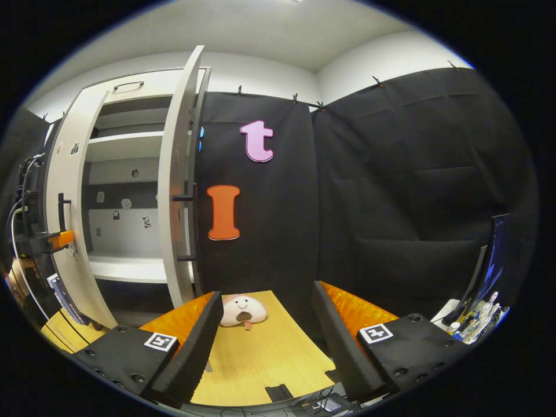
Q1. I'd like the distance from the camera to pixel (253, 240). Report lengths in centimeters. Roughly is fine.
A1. 96 cm

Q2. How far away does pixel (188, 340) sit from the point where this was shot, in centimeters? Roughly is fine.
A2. 7 cm

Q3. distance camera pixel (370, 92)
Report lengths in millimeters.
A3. 754 mm

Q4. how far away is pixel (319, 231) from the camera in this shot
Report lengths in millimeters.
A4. 1156 mm

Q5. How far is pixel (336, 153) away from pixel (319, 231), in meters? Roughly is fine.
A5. 0.57 m

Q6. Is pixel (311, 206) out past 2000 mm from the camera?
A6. No

